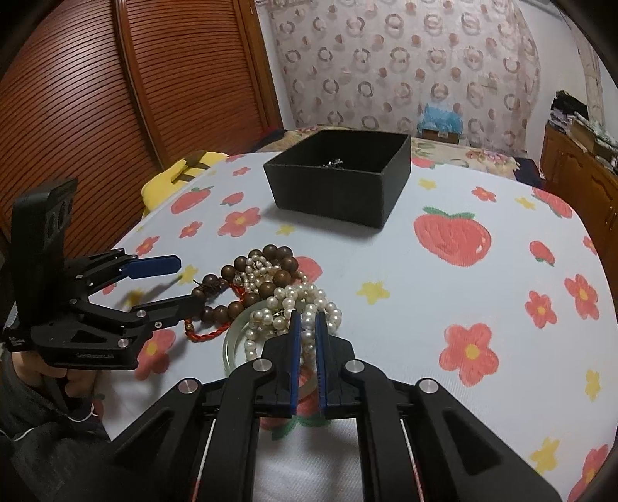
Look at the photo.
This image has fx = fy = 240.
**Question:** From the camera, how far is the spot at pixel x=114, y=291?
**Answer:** approximately 0.226 m

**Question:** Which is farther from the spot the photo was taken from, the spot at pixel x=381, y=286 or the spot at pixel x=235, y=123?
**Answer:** the spot at pixel x=235, y=123

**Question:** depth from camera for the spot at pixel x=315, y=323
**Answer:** approximately 0.111 m

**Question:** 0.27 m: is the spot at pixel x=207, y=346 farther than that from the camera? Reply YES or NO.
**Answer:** NO

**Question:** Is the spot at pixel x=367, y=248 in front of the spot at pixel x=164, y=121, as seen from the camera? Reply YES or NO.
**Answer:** YES

